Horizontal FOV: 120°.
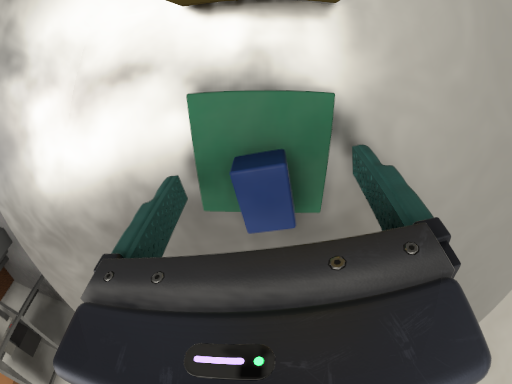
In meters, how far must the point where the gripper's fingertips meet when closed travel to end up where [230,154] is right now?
0.026

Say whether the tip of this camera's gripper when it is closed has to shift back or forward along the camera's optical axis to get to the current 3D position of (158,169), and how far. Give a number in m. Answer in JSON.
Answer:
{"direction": "forward", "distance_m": 0.023}

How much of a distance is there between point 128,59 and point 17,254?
12.000 ft

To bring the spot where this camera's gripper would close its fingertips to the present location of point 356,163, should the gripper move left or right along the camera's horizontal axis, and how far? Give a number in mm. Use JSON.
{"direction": "right", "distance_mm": 53}

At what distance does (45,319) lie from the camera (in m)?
2.234

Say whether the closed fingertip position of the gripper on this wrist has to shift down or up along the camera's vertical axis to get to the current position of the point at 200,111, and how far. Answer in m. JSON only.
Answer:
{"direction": "up", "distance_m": 0.038}

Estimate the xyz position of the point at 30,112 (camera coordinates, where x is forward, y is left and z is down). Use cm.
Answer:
(14.6, 20.4, -7.2)

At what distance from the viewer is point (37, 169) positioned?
18.1 centimetres

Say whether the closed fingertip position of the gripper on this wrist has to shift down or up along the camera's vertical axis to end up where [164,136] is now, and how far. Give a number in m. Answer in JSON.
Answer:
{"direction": "up", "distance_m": 0.027}

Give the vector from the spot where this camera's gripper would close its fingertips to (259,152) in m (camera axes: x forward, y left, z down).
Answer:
(0.004, 0.003, -0.014)

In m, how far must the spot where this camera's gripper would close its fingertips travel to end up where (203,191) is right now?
0.051

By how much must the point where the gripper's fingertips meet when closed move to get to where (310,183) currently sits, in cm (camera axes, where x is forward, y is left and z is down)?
(1.5, -3.2, 0.6)

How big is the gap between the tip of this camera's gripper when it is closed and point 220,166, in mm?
32

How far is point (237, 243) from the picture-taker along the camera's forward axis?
0.213 m

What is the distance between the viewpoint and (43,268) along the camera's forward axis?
0.965ft

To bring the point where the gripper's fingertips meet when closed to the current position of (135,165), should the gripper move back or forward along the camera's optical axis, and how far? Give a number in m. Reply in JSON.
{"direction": "forward", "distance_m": 0.022}

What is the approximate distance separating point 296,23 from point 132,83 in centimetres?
11.0

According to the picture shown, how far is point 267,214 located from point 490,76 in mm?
205

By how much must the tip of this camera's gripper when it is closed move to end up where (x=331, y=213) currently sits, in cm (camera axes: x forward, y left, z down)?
(3.7, -5.5, 2.9)

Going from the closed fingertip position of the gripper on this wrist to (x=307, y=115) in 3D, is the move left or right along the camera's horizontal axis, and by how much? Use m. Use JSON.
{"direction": "right", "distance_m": 0.026}
